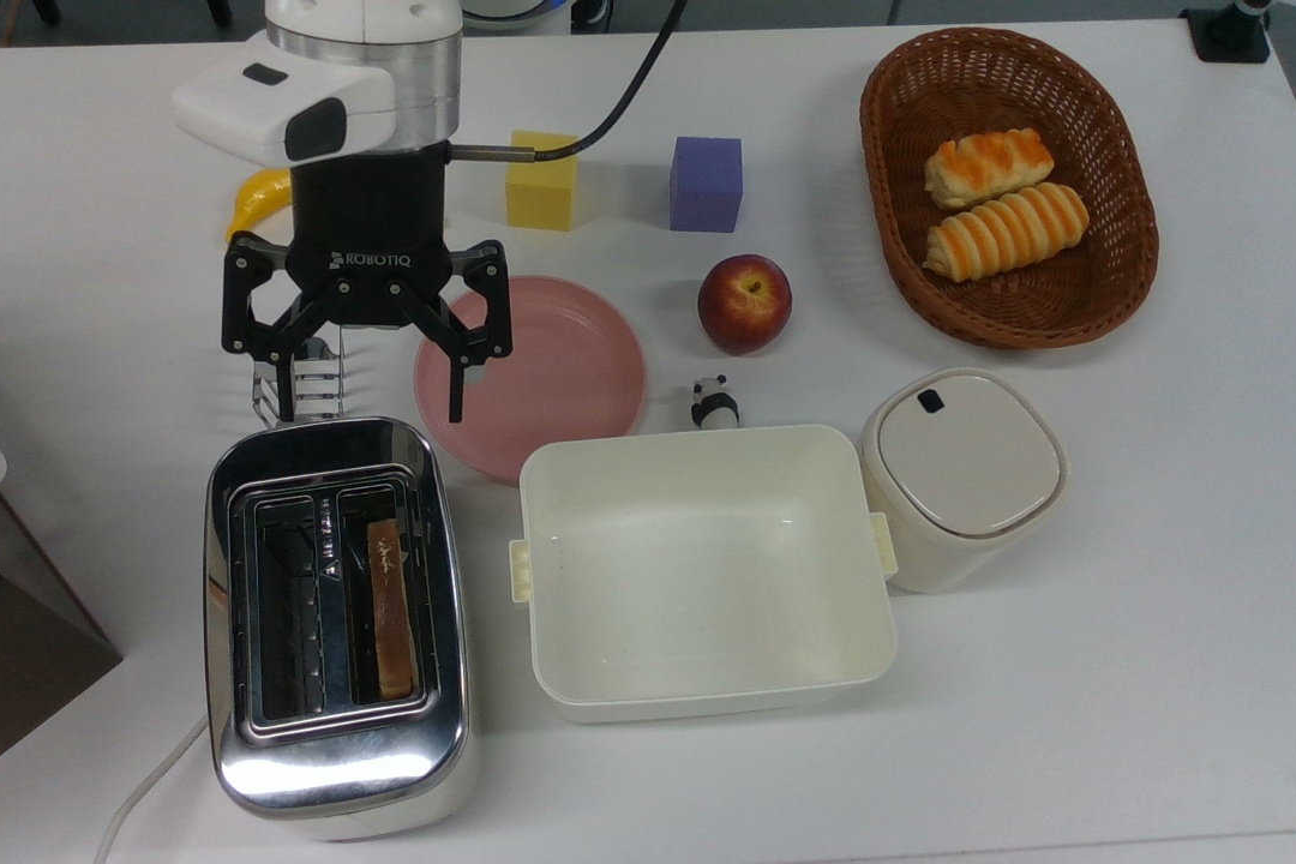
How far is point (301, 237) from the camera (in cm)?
52.1
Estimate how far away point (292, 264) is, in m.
0.538
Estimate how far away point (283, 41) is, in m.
0.461
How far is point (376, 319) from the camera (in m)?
0.561
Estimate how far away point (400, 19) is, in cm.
45.0
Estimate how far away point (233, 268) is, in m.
0.533
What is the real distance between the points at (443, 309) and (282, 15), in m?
0.173
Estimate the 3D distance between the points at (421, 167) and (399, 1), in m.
0.078
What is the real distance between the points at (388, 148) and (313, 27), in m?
0.061
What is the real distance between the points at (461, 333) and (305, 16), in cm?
19.3
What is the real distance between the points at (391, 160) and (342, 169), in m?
0.024
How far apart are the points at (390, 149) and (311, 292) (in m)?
0.094
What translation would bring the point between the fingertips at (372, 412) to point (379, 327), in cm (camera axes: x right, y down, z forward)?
1.1, -4.4, -3.9
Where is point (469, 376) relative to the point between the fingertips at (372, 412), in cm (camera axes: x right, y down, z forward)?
5.6, -2.0, -1.3
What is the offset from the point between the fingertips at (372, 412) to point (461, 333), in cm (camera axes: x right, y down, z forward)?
5.2, -4.4, -1.4
